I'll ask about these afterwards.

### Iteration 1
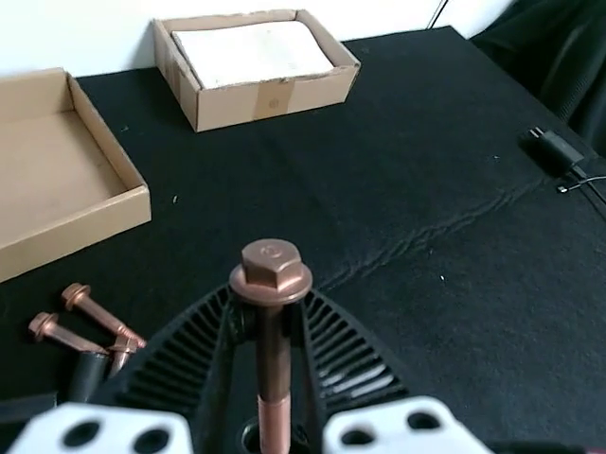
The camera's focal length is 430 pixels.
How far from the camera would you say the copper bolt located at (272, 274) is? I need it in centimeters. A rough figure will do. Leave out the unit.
11
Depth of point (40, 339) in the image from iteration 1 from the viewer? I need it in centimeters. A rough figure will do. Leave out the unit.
28

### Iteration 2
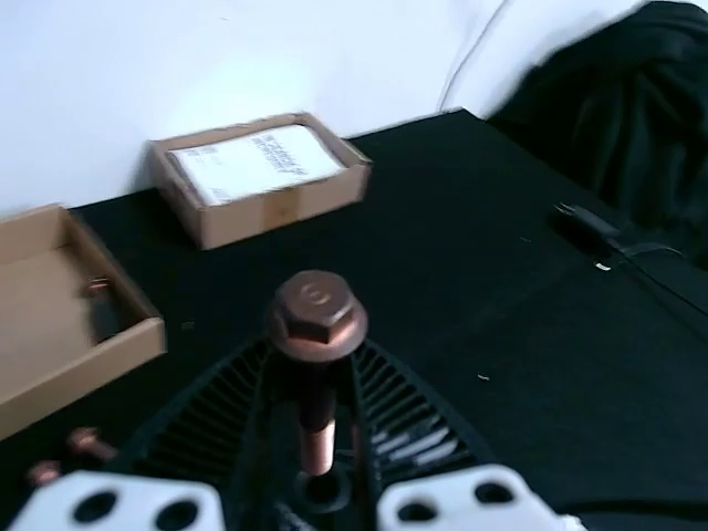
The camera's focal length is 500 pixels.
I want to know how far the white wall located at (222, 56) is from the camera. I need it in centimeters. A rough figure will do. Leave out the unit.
47
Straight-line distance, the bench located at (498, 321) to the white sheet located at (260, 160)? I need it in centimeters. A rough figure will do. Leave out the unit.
28
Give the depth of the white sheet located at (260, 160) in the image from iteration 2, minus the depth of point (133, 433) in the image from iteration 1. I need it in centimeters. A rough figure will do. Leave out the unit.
44
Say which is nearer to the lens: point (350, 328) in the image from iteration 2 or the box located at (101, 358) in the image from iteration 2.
point (350, 328) in the image from iteration 2
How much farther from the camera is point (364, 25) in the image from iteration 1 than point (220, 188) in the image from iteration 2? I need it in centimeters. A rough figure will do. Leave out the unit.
11
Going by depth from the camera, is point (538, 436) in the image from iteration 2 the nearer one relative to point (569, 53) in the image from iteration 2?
Yep.
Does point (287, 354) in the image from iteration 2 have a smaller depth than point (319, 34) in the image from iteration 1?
Yep.
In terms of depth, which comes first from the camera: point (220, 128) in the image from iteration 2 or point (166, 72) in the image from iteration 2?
point (166, 72) in the image from iteration 2
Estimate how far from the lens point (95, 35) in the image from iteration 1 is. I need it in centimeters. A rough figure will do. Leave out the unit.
40
